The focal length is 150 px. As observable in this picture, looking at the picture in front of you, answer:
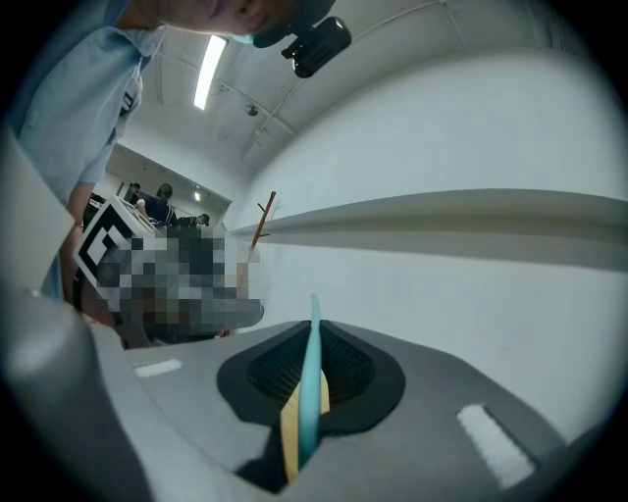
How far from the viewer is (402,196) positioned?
44.3 cm

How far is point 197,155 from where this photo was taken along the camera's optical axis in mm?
2424

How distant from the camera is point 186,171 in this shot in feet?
7.697

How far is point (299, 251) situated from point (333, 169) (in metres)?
0.566

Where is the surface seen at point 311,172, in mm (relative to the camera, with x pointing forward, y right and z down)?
(983, -28, -553)

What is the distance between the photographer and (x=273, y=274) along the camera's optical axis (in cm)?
115.9

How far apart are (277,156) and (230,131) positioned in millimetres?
1507

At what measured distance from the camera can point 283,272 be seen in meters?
1.066

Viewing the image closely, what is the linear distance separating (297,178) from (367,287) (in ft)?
3.150

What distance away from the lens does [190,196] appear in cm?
465.6

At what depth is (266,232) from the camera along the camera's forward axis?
62.05 inches

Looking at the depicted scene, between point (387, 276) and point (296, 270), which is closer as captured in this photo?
point (387, 276)

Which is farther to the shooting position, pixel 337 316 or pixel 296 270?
pixel 296 270

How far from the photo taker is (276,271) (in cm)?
114.1

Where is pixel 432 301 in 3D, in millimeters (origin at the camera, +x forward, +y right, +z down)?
(397, 382, 170)

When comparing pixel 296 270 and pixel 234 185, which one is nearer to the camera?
pixel 296 270

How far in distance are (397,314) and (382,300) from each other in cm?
7.8

